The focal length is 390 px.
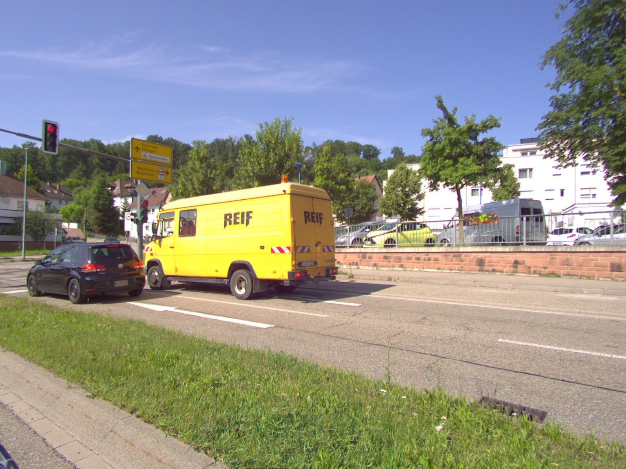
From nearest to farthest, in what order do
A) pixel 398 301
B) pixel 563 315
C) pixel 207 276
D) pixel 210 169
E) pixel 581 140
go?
1. pixel 563 315
2. pixel 398 301
3. pixel 207 276
4. pixel 581 140
5. pixel 210 169

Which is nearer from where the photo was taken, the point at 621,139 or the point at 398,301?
the point at 398,301

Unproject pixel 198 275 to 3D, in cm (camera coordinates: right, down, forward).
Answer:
(-316, 110, 1052)

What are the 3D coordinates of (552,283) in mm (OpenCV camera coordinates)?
(6696, 1340, 11522)

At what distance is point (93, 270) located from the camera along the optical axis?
8778 mm

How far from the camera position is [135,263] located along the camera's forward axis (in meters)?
9.71

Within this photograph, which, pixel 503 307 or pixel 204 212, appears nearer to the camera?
pixel 503 307

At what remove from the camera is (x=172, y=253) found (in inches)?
437

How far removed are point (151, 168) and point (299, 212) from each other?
12886 mm

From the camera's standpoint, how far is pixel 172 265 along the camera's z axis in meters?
11.1

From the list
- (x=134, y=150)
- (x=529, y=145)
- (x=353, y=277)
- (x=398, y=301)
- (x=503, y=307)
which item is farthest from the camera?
(x=529, y=145)

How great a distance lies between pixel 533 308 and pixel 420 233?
10812mm

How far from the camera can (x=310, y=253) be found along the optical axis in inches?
363

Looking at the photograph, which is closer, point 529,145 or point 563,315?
point 563,315

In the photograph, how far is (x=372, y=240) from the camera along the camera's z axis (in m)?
18.2

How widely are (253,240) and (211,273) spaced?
5.80ft

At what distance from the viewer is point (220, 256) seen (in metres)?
9.98

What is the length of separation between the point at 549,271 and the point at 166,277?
12.2 m

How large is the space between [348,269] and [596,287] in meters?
7.00

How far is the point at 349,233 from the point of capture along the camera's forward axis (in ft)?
58.6

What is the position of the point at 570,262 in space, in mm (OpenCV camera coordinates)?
(8100, 870, 13005)

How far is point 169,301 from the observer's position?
9.62m

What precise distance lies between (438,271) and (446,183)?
4.16 metres
